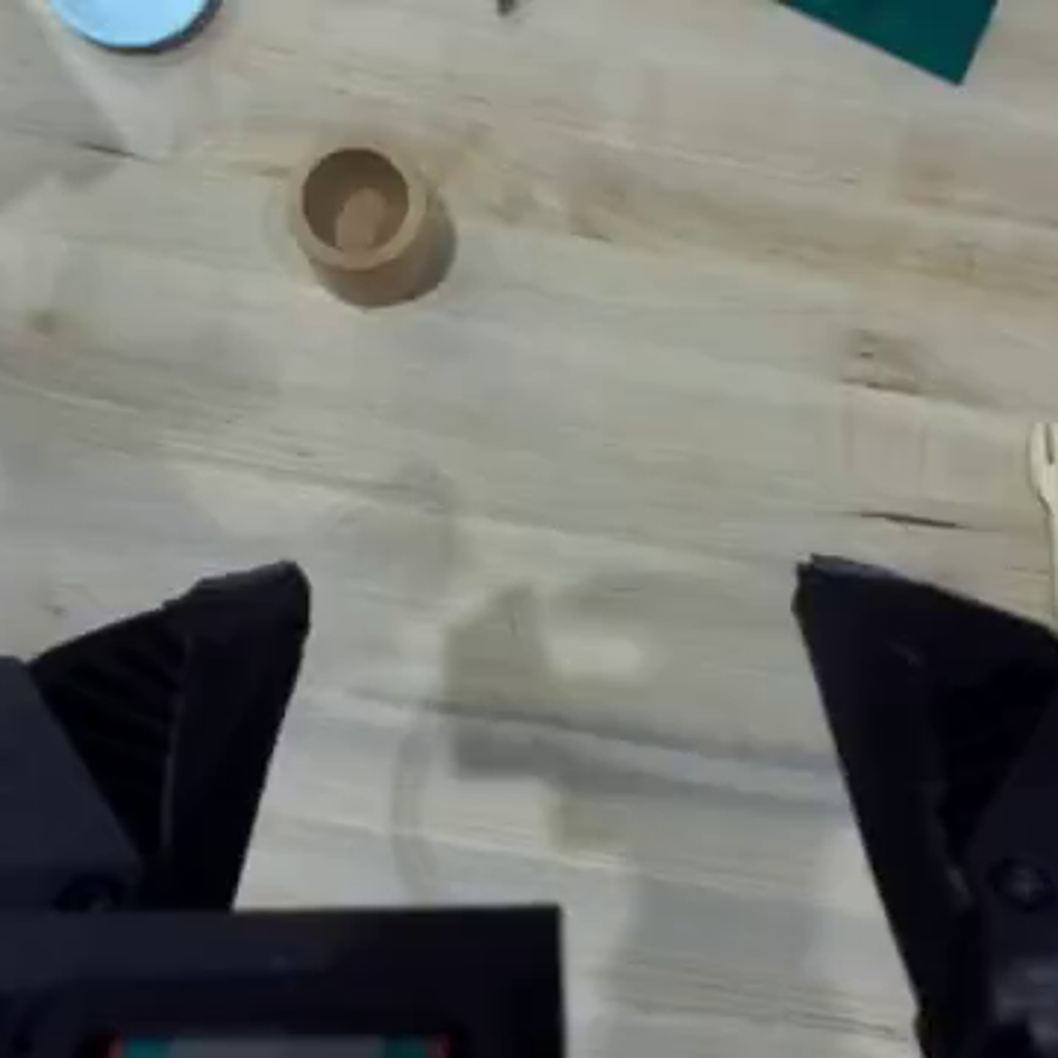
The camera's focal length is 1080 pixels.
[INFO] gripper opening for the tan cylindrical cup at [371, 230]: 0.056 meters
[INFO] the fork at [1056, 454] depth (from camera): 0.497 meters
